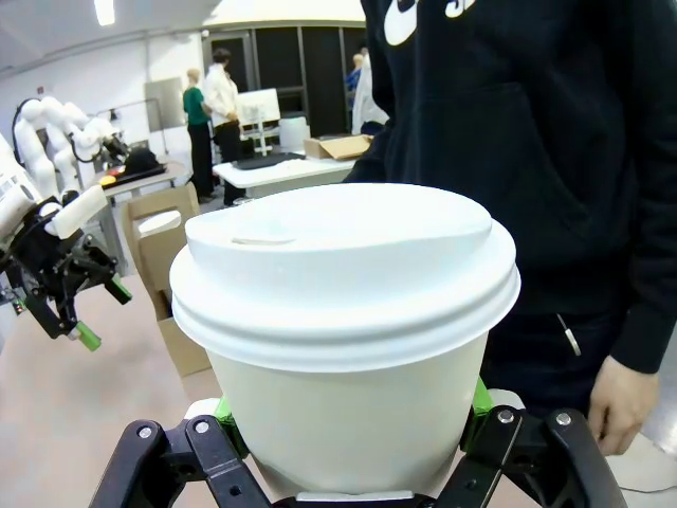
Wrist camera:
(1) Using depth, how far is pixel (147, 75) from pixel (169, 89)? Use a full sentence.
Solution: A string stretched from pixel (147, 75) to pixel (169, 89) would measure 44.5 centimetres.
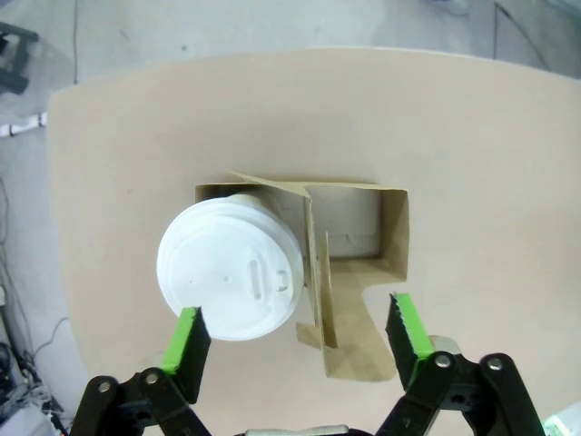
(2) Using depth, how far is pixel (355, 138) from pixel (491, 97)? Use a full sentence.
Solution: A string stretched from pixel (355, 138) to pixel (491, 97) would measure 19.5 centimetres.
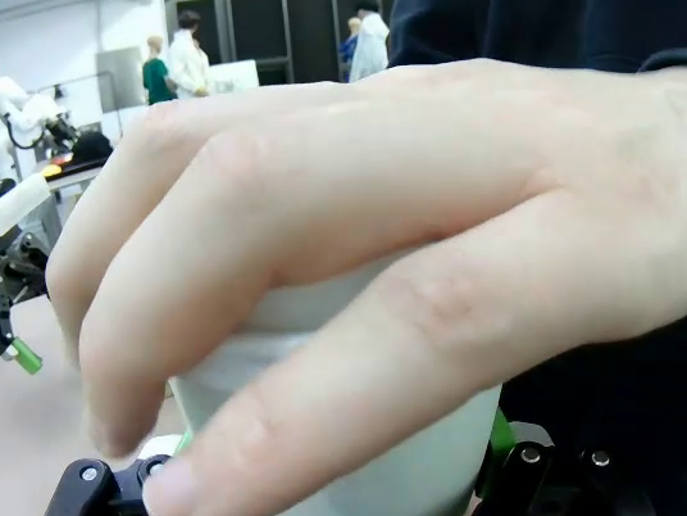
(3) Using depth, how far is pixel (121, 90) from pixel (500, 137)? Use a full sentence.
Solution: A string stretched from pixel (121, 90) to pixel (500, 137) would measure 643.1 centimetres.
